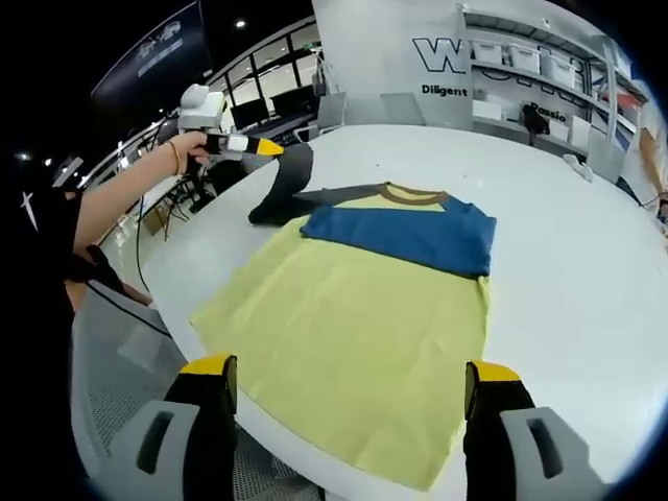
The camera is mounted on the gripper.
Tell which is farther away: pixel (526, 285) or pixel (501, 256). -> pixel (501, 256)
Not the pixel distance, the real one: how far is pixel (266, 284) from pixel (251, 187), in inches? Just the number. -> 17.8
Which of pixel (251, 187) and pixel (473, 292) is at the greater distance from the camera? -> pixel (251, 187)
